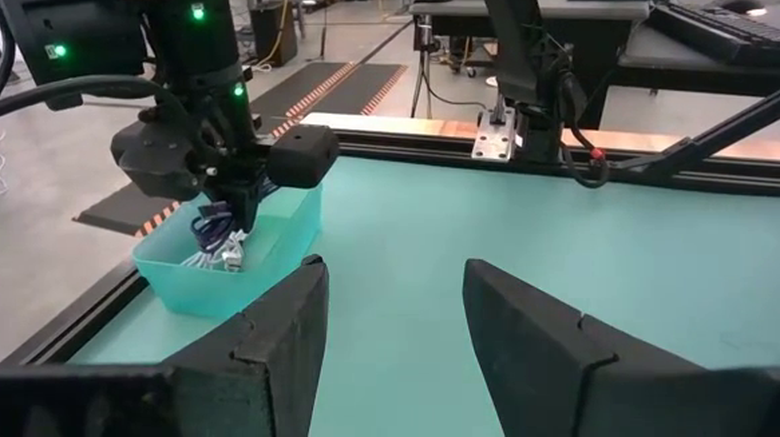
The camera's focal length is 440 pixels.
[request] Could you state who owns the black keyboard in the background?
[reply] The photo does not show who owns the keyboard.
[request] What is the forward (approach-axis) distance from the jaw tips to the point @ column 262, row 270 in centimeters?
[reply] About 22.5 cm.
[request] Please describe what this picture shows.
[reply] A black robotic arm with green lights reaches into a translucent teal bin holding bundled cables on a teal work surface, while the dark jaws of another gripper appear in the foreground.
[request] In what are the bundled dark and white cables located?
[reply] In the teal bin.
